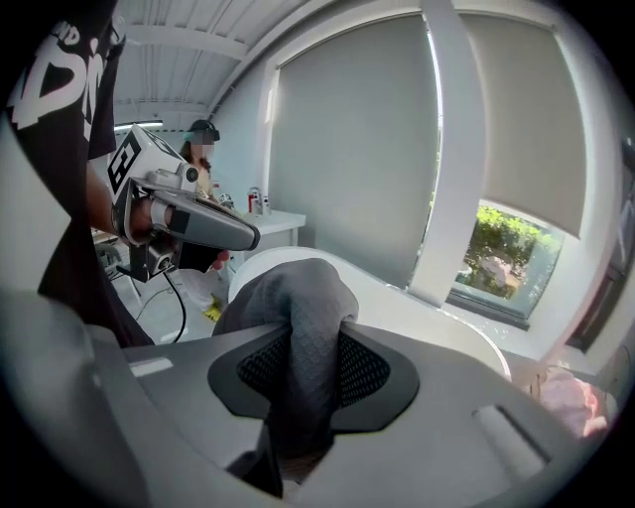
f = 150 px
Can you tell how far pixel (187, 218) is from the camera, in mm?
103 mm
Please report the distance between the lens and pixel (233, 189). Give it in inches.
70 in
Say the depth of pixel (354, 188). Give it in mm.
934 mm
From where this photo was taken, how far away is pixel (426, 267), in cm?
65 cm
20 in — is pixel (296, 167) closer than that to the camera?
no
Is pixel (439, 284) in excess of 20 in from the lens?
yes
